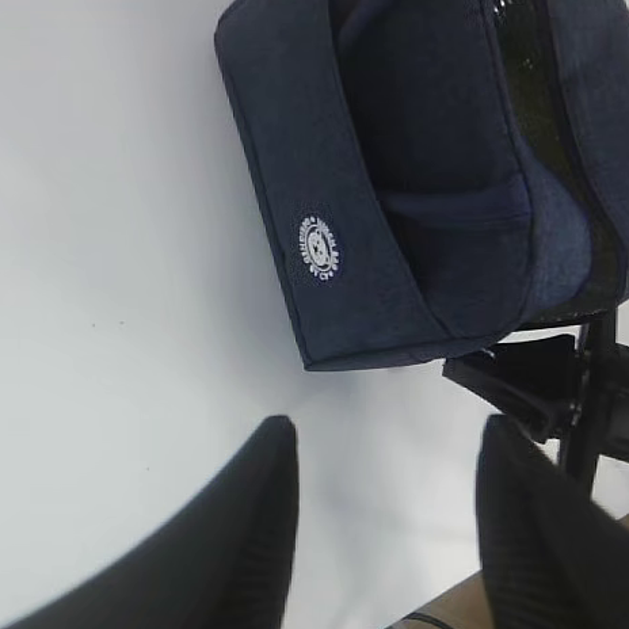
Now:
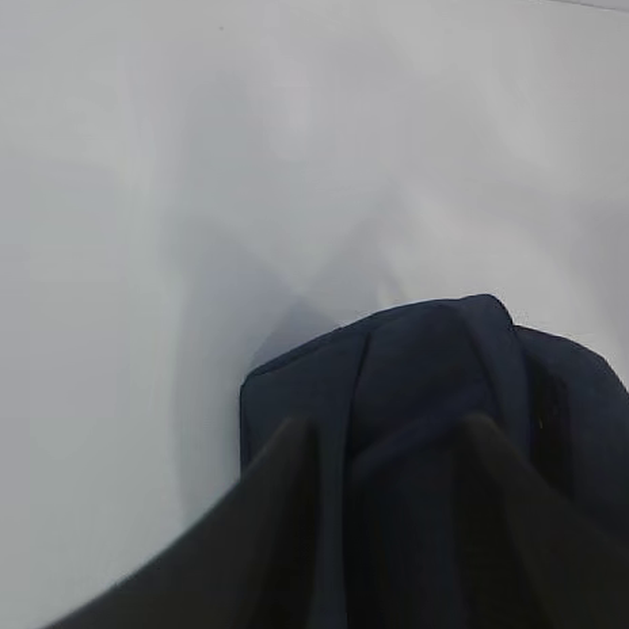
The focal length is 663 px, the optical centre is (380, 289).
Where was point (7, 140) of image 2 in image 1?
out of view
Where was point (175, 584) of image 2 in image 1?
on the gripper
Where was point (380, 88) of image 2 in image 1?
out of view
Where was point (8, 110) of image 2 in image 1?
out of view
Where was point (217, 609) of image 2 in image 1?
on the gripper
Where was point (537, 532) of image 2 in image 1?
on the gripper
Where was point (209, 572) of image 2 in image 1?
on the gripper
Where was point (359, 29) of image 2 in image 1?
out of view
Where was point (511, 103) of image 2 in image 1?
out of view
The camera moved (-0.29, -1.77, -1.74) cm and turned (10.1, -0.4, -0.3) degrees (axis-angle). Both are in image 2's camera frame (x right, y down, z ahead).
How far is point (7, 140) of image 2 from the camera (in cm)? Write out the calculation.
In image 1: out of view, so can't triangulate
Depth by eye ≈ 29.8 cm
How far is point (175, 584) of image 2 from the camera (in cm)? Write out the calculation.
In image 1: it moves with the camera, so can't triangulate
Depth by eye ≈ 6.9 cm
